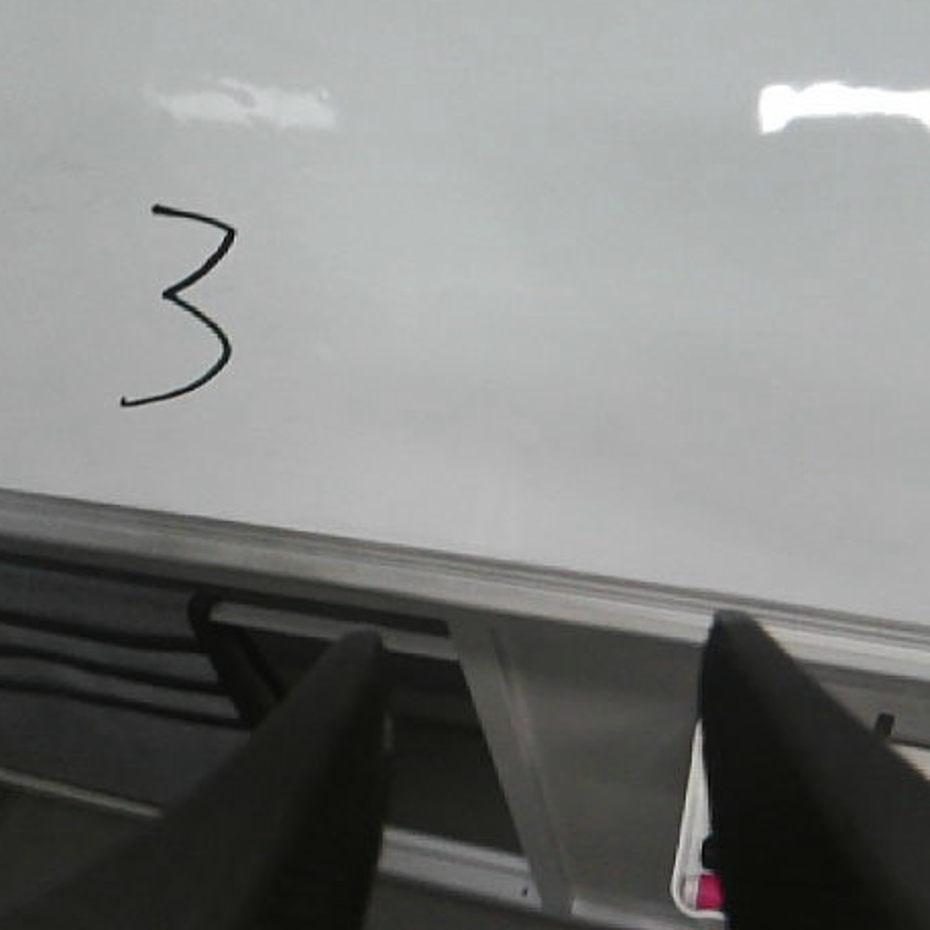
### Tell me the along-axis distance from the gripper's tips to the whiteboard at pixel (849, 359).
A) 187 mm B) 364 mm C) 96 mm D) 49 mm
A

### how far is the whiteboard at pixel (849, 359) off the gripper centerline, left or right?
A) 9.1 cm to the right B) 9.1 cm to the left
A

